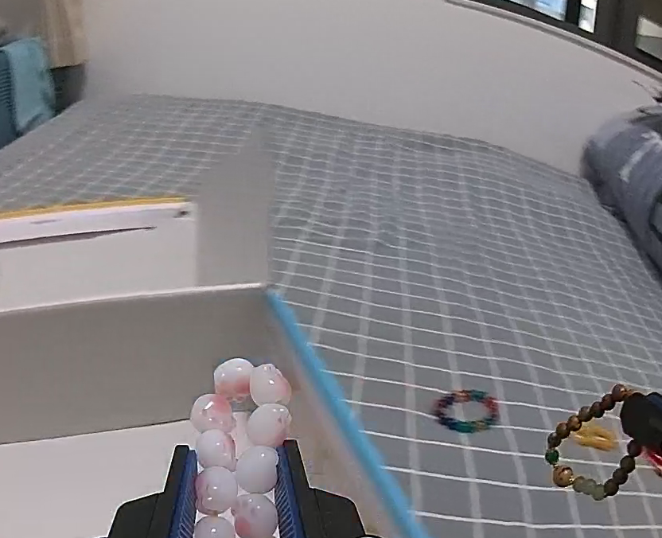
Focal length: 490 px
How far back from the lens is the spot at pixel (x=17, y=462)?
28.1 cm
The spot at pixel (x=160, y=33) is how far from the camera?
117.3 cm
In this picture, how far from the camera is the spot at pixel (x=183, y=477)?
9.5 cm
Compute the depth of the spot at pixel (x=51, y=296) in camera coordinates.
45.5 cm
Can you estimate how far the spot at pixel (x=548, y=279) is from the spot at pixel (x=17, y=462)?
79.1 cm
From where this photo was taken, how far away is the spot at pixel (x=474, y=114)?
123.6 cm
The spot at pixel (x=474, y=114) to the spot at pixel (x=160, y=33), how far?
85.9 cm
Check whether the distance from the camera to the spot at pixel (x=548, y=279) is below 100 cm. (Y/N)
Y
